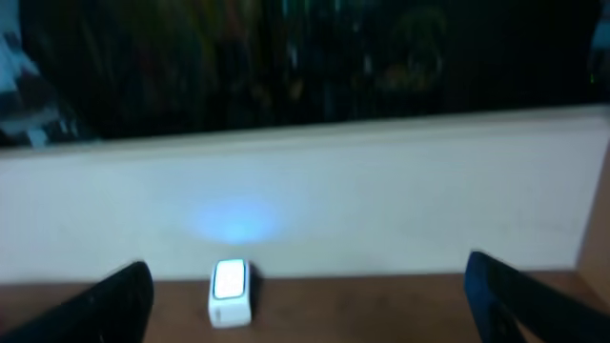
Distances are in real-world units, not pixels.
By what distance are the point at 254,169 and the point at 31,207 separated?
572 millimetres

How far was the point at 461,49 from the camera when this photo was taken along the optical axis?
1.881 feet

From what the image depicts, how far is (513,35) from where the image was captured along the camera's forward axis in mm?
555

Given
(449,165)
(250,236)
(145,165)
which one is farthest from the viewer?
(250,236)

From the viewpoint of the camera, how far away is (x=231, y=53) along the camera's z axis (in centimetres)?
61.5

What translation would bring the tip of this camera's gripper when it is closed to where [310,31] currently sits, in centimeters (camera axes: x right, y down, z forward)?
(1.5, -29.8, 49.1)

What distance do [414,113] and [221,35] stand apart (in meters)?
0.415

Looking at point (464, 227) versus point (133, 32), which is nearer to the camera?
point (133, 32)

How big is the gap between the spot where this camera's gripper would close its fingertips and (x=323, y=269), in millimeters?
706

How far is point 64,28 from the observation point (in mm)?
617

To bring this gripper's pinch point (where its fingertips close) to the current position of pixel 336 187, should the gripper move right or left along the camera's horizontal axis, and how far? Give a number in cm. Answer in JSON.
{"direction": "right", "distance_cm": 7.4}

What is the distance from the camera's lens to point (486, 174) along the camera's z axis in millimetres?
627

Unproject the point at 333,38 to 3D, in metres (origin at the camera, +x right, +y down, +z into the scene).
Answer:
(0.059, -0.251, 0.588)

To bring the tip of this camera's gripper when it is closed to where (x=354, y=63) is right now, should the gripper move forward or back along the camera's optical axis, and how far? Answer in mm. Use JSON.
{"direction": "forward", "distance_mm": 508}

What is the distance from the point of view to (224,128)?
68.1 cm

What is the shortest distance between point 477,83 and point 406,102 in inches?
5.39

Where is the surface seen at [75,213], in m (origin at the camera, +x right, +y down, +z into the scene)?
(-0.551, 0.106, 0.745)

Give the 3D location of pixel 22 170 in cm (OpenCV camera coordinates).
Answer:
(-63.9, 0.0, 69.9)

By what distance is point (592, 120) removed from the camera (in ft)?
1.849

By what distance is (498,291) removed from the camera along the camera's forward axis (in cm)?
8.1

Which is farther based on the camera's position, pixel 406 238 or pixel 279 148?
pixel 406 238

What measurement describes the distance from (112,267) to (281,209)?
1.661ft

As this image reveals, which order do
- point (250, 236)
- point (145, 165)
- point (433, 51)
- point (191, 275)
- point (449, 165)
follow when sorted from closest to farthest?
point (433, 51)
point (449, 165)
point (145, 165)
point (250, 236)
point (191, 275)

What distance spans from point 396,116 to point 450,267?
0.396m

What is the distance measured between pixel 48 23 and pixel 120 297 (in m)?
0.782

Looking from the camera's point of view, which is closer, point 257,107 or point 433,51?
point 433,51

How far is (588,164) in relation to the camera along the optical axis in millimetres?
602
